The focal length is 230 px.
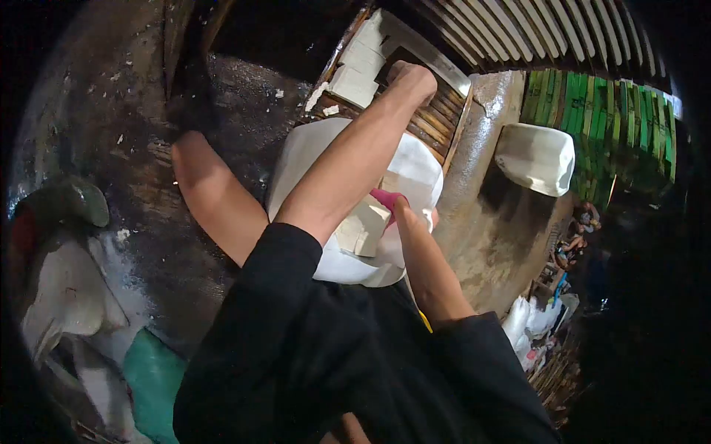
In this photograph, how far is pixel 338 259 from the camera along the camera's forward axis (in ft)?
1.102

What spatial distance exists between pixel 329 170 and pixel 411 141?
0.197m

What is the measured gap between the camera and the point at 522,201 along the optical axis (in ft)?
4.469

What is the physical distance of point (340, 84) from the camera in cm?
55.1

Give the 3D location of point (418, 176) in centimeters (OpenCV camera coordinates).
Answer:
(10.8, -8.1, 36.7)

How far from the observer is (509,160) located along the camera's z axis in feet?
3.000

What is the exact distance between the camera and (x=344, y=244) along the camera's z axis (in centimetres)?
56.1

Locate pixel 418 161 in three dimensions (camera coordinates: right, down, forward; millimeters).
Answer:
(108, -107, 364)

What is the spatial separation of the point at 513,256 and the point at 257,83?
2.022m

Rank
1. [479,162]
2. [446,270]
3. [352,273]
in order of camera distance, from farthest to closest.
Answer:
1. [479,162]
2. [352,273]
3. [446,270]

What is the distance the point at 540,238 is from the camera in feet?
5.816

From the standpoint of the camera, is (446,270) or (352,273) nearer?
(446,270)

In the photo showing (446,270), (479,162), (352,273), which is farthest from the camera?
(479,162)

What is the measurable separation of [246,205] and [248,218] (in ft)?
0.090

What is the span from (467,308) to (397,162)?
240mm

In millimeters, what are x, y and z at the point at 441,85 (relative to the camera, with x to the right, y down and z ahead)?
(338, -540, 715)

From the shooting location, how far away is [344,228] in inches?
21.63

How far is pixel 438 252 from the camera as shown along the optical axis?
1.054 ft

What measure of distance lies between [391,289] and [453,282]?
17.7 cm

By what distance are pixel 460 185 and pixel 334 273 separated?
810mm

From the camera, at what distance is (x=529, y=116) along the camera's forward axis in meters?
0.961

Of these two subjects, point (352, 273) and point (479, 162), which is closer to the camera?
point (352, 273)
